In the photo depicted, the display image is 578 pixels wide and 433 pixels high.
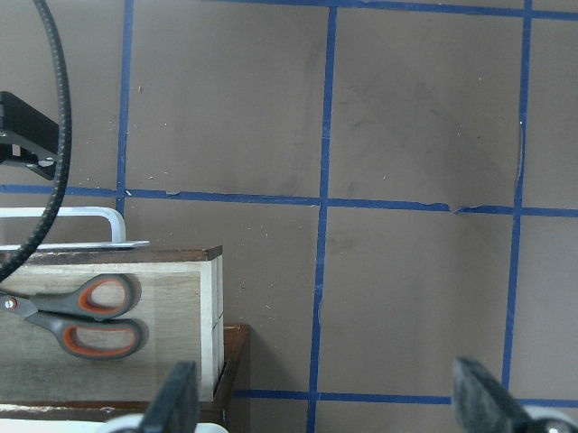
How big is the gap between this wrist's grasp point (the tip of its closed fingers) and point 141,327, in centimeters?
22.1

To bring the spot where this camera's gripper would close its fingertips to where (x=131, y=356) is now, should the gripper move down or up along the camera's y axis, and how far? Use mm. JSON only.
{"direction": "down", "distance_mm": 55}

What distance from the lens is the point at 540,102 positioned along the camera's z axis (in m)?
0.51

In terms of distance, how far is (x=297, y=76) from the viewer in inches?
20.05

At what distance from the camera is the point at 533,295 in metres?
0.52

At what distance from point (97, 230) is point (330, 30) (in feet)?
1.22

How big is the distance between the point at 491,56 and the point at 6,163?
20.95 inches

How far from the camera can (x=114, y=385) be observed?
0.33 metres

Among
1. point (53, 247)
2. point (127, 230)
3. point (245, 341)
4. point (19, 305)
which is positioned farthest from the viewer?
point (127, 230)

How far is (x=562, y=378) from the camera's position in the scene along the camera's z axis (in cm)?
51.9

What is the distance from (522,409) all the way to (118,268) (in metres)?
0.29

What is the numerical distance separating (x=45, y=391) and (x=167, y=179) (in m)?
0.26

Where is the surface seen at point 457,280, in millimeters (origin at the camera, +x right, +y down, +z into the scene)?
(204, 79, 516)

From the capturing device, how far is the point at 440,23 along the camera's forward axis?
0.51 metres

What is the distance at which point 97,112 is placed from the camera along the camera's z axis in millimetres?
504

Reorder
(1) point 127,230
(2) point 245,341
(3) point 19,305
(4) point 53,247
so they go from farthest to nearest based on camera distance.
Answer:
(1) point 127,230 → (2) point 245,341 → (4) point 53,247 → (3) point 19,305

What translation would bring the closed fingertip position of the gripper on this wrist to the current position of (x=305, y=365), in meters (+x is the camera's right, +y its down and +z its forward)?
(0.006, 0.125, 0.353)

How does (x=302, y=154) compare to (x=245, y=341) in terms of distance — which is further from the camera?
(x=302, y=154)

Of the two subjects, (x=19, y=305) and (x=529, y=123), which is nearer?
(x=19, y=305)

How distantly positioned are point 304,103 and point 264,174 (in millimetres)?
100

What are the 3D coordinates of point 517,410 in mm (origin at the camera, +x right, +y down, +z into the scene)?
(60, 52, 111)

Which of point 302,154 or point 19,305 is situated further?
point 302,154

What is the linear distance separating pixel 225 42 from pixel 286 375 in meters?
0.41

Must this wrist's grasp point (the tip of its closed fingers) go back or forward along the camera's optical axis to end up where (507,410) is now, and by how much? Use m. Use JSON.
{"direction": "back", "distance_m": 0.049}

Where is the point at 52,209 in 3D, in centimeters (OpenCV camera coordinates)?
(-17.2, -0.5, 30.3)

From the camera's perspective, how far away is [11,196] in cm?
50.4

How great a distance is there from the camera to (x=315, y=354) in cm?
51.3
